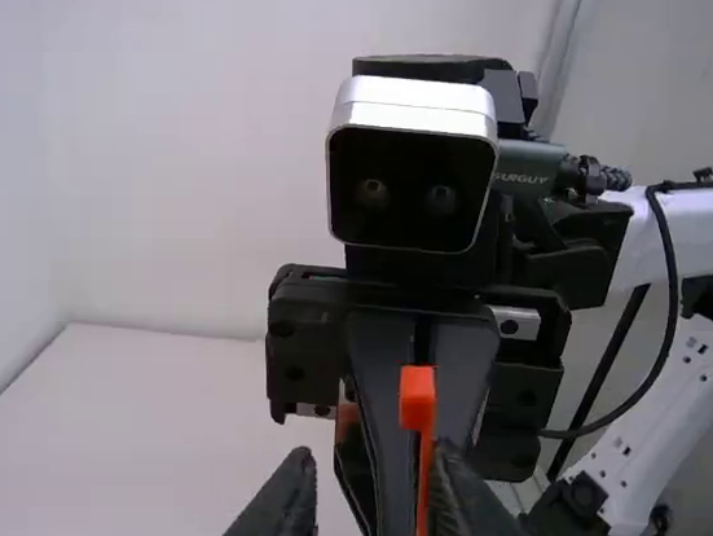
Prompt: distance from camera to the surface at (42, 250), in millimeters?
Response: approximately 869mm

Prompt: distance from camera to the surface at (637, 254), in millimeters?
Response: approximately 294mm

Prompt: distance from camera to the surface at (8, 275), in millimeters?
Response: approximately 777mm

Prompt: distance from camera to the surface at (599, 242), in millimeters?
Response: approximately 267mm

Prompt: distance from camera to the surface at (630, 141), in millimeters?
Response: approximately 854mm

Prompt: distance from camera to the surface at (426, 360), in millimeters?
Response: approximately 143mm

